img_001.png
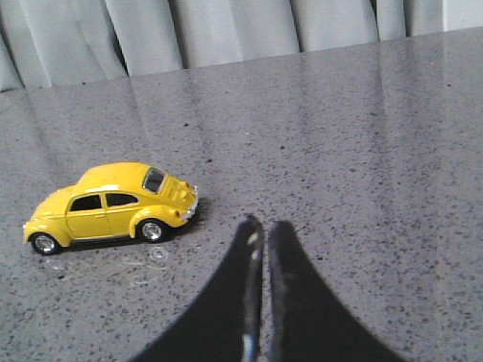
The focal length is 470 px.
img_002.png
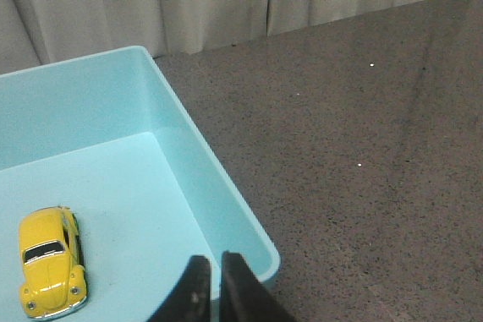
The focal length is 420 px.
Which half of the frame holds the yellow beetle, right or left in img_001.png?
left
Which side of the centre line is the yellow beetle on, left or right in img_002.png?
left
